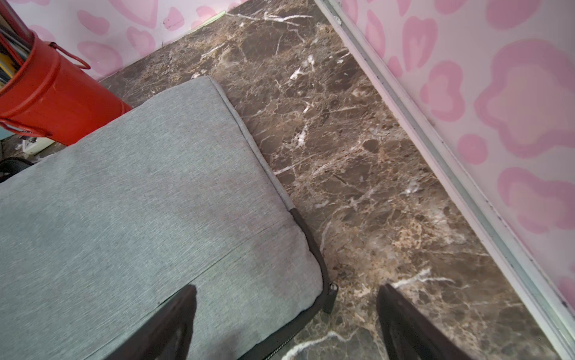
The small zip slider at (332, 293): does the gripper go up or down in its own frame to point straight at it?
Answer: Down
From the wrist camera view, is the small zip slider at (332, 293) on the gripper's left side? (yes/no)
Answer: No
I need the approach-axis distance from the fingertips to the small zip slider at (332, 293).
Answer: 61 mm
